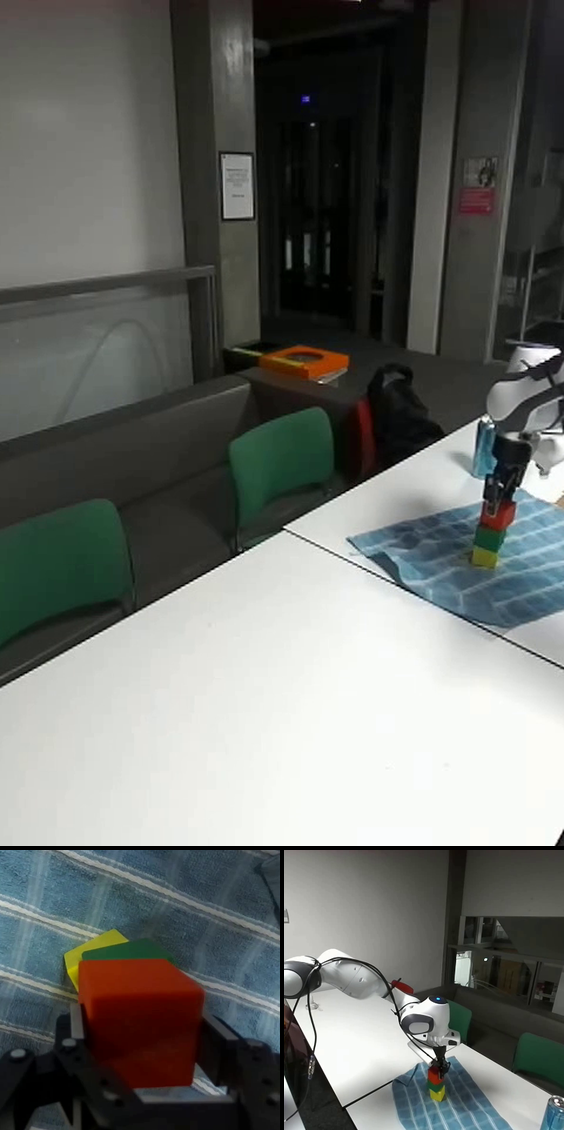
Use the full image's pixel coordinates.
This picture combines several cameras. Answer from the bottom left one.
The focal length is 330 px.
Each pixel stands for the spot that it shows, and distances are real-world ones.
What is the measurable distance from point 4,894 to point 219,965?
0.193 metres

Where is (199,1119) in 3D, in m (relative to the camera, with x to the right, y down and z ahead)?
(0.015, 0.034, 0.091)

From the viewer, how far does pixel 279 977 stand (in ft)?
1.074

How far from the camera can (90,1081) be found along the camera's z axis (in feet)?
0.314

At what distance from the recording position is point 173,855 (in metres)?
0.260

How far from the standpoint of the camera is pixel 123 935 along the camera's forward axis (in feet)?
0.910

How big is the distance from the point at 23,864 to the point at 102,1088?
20.1cm

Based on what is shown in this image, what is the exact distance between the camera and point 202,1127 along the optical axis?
0.089m

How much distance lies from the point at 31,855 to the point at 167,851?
10.4 cm

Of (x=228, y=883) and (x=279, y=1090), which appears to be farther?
(x=228, y=883)

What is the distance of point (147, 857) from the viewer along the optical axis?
0.254 meters

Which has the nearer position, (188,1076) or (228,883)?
(188,1076)

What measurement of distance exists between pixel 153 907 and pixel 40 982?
0.372 ft

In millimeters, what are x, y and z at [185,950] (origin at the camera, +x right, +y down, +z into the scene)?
(37, -33, 286)

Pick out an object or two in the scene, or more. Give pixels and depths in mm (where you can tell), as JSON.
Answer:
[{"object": "green block", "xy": [128, 951]}, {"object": "red block", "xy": [145, 1027], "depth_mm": 146}]

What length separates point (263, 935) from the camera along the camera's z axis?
1.005 ft

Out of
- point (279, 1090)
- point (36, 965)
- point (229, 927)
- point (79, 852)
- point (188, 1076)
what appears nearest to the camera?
point (279, 1090)

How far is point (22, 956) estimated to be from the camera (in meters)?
0.262
